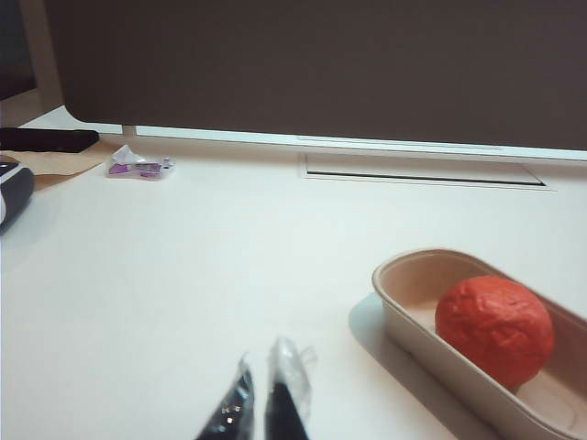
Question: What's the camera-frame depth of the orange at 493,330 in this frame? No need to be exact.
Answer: 0.26 m

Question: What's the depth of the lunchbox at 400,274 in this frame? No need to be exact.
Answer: 0.35 m

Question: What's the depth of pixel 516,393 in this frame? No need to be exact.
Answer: 0.29 m

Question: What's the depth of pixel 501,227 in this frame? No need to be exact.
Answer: 0.52 m

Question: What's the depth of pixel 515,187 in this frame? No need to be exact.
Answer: 0.64 m

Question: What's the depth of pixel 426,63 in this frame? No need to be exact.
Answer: 0.67 m

